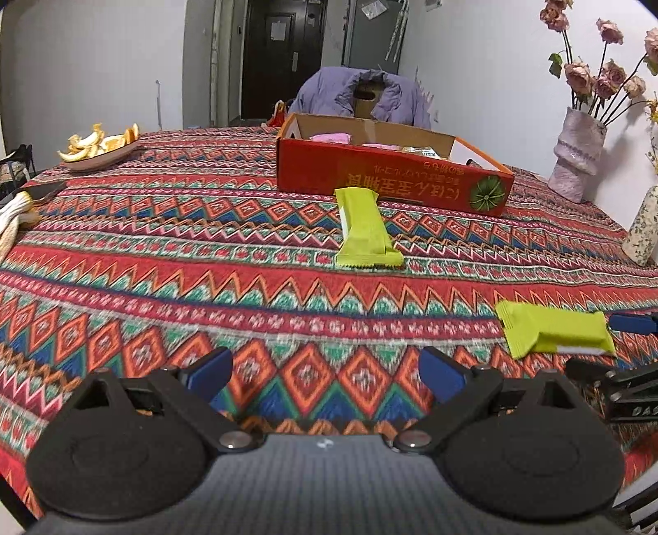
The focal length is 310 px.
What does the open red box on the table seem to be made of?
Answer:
Printed cardboard
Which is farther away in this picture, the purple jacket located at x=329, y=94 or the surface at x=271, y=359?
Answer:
The purple jacket located at x=329, y=94
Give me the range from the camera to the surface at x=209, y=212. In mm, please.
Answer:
~320 millimetres
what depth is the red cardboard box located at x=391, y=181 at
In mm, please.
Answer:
~366 millimetres
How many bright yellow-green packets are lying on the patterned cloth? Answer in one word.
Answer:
Two
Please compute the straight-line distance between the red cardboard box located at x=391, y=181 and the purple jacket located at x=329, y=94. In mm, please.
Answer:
~1010 millimetres
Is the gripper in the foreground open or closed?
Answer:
The gripper is open, with its two blue-tipped fingers spread apart.
